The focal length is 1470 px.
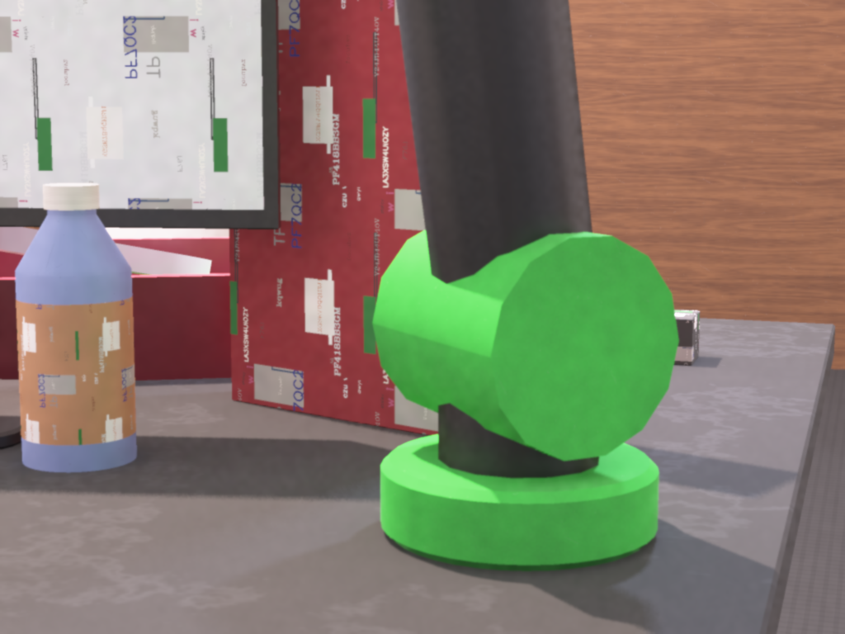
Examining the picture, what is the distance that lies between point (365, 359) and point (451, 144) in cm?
30.2

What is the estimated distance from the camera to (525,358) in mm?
617

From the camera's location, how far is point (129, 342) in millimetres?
812

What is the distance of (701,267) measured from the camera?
4.760m

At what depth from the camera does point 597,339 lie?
2.080 feet

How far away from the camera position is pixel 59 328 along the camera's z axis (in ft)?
2.576

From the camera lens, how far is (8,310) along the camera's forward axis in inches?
40.69

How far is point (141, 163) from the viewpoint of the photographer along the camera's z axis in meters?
0.888

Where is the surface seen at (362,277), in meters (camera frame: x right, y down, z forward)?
(-0.037, -0.024, 0.903)

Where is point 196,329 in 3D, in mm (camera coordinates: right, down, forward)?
(-163, 9, 1058)

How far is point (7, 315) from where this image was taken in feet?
3.392

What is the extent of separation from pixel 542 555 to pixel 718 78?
4.225 metres

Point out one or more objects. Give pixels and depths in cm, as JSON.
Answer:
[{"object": "bottle", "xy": [75, 339], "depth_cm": 78.7}]

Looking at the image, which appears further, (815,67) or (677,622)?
(815,67)

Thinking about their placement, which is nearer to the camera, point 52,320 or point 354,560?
point 354,560

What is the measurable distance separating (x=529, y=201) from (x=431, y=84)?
6.5 cm

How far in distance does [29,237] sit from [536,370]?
0.584 m

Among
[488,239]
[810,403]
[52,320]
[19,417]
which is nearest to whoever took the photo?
[488,239]
